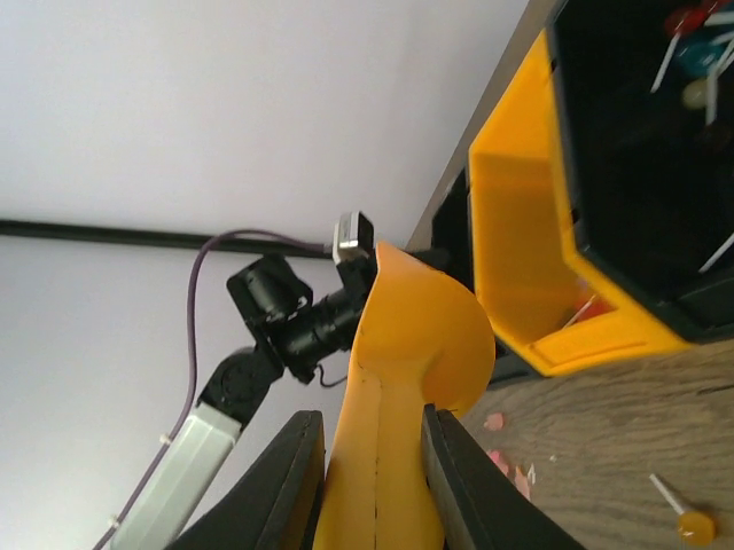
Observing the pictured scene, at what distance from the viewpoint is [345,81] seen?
60.2cm

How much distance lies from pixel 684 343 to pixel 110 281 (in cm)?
102.4

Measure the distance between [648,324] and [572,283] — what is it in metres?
0.13

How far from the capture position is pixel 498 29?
526 mm

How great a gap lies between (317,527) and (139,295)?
991 millimetres

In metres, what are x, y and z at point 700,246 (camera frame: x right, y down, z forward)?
(0.155, -0.013, 0.205)

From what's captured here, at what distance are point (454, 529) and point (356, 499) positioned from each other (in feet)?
0.07

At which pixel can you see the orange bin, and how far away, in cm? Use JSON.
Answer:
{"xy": [526, 230], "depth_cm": 33.0}

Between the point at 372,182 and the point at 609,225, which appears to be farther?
the point at 372,182

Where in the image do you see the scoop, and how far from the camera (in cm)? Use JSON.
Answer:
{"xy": [414, 343], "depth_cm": 12.6}

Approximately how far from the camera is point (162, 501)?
43.5 cm

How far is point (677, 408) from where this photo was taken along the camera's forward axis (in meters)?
0.24

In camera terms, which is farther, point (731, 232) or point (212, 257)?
point (212, 257)

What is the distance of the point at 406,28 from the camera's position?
0.53 m

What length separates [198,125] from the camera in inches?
26.70

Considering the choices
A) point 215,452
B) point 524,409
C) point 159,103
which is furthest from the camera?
point 159,103

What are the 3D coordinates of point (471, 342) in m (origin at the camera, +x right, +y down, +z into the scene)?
(0.033, 0.021, 0.137)

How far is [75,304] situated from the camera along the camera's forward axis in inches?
36.27

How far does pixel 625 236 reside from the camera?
19.9cm
